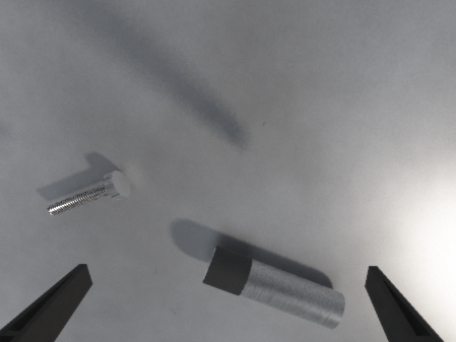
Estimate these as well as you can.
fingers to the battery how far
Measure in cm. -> 4.3
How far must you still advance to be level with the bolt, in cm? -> 3.5
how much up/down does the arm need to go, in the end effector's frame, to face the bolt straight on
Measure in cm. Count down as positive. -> -1.6
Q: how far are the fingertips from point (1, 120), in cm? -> 11.6
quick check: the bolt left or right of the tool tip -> left
